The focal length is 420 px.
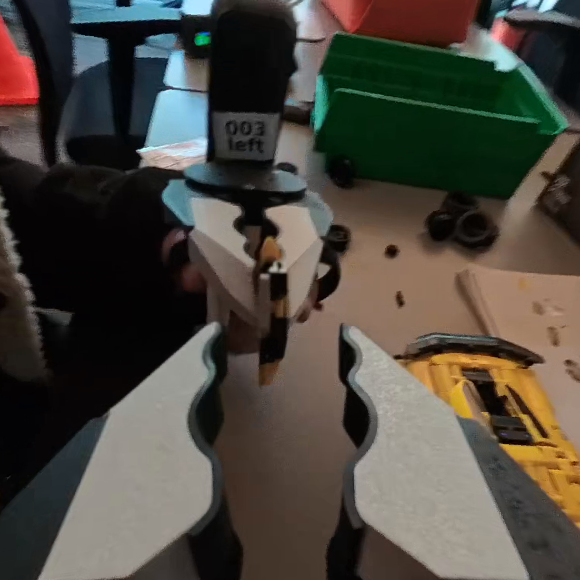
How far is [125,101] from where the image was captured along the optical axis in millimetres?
995

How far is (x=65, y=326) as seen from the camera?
1.096ft

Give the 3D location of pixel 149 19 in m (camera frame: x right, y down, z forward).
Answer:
(-0.253, -0.466, 0.883)

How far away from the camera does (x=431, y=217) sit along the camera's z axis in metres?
0.518

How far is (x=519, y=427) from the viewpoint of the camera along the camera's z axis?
263mm

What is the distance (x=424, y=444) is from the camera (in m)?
0.081

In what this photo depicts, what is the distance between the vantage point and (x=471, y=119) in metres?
0.543

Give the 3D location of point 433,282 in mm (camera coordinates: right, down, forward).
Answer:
(155, 0, 467)

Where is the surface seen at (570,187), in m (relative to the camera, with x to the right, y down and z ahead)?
(0.356, -0.119, 0.575)

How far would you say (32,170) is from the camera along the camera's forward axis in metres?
0.349

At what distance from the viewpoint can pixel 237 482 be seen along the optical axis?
27.1 centimetres

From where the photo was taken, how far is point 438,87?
0.727 m
